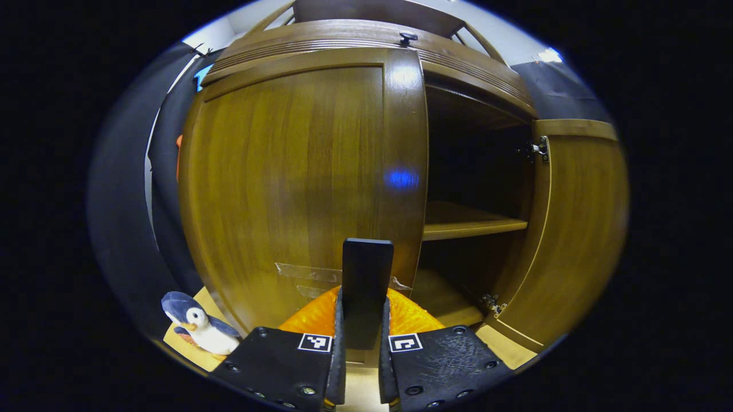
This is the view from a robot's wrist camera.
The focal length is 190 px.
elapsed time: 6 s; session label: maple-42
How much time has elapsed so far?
6 seconds
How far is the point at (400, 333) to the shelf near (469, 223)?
About 21.0 centimeters
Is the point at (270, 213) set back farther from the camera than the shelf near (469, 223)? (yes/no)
No
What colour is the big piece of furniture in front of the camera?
It is brown.
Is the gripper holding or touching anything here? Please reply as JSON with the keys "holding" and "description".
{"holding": true, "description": "a flat black upright object between the fingers"}
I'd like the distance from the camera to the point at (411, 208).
About 15.3 centimeters
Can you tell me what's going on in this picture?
A fisheye view shows a gripper with black and orange parts in front of a wooden cabinet whose right door is open, with a plush penguin off to the left.
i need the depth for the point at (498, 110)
About 18.7 centimeters
